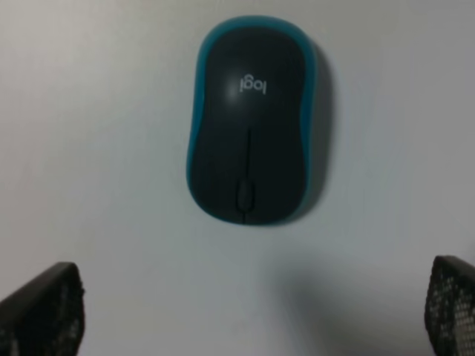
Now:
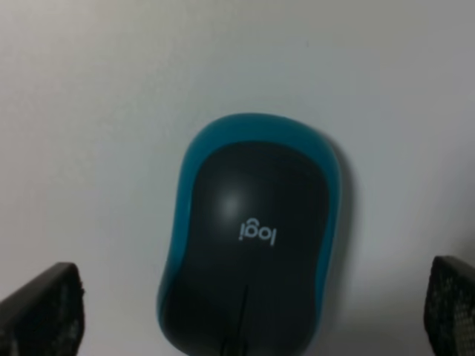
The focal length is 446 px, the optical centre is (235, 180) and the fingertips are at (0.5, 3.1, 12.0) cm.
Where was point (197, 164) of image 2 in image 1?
[206, 49]
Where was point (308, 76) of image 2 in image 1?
out of view
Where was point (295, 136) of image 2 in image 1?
[277, 23]
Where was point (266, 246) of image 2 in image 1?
[259, 94]
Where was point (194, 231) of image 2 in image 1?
[208, 94]
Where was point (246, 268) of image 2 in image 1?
[247, 114]
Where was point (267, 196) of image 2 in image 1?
[258, 58]
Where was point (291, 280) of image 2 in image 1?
[281, 121]
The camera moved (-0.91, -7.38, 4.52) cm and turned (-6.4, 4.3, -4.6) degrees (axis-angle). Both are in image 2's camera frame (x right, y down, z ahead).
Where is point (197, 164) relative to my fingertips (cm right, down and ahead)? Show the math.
Match in image 1: (206, 49)
Lens distortion: small
Without the rotation = (206, 49) rotated by (6.4, -4.3, 4.6) degrees = (183, -12)
Disparity in y = -12 - 164 = -176 px
Pixels from centre = -12 - 180 = -192 px
Depth = (focal length * move down - pixels from centre * move ahead) / disparity = (446 * (-7.38) - (-192) * 4.52) / (-176) = (-3291.48 - (-867.84)) / (-176) = -2423.64 / (-176) = 13.8 cm
Right of the camera = (x - centre x) * depth / focal length = (197 - 235) * 13.8 / 446 = -1.2 cm
Down from the camera = (y - centre y) * depth / focal length = (164 - 180) * 13.8 / 446 = -0.5 cm
From the fingertips = (right, down, depth) - fingertips = (-1.2, -0.5, 13.8) - (0.5, 3.1, 12.0) = (-1.7, -3.6, 1.8) cm
Between the fingers? no
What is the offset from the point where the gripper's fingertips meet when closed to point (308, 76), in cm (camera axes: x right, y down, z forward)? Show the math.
Match in image 1: out of view, so can't triangulate
Depth by eye: about 15.8 cm
Right of the camera = (x - centre x) * depth / focal length = (308 - 235) * 15.8 / 446 = 2.6 cm
Down from the camera = (y - centre y) * depth / focal length = (76 - 180) * 15.8 / 446 = -3.7 cm
From the fingertips = (right, down, depth) - fingertips = (2.6, -3.7, 15.8) - (0.5, 3.1, 12.0) = (2.1, -6.8, 3.8) cm
Between the fingers? no
